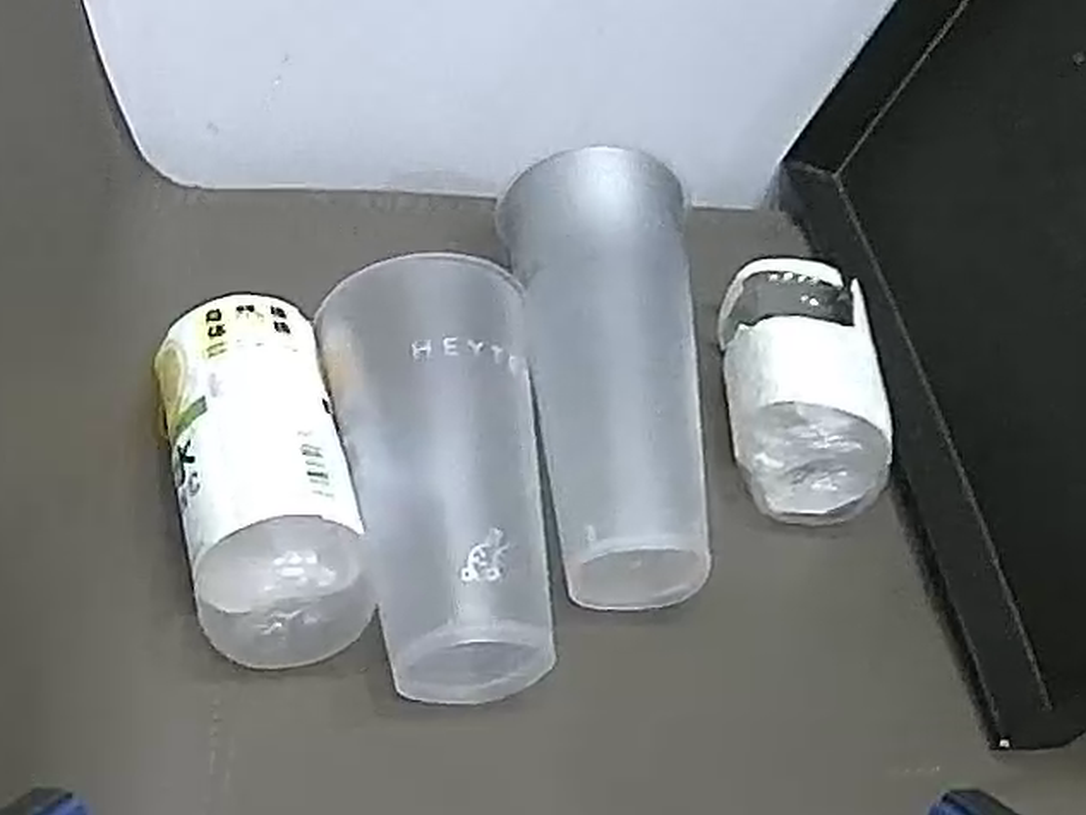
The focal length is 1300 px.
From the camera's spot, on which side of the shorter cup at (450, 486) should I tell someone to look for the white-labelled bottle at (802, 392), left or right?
Right
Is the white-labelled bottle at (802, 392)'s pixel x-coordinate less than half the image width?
No
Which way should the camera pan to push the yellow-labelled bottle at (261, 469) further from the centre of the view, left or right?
Right
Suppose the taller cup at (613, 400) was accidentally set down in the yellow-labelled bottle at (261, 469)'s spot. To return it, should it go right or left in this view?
Right
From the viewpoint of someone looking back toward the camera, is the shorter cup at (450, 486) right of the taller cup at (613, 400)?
Yes
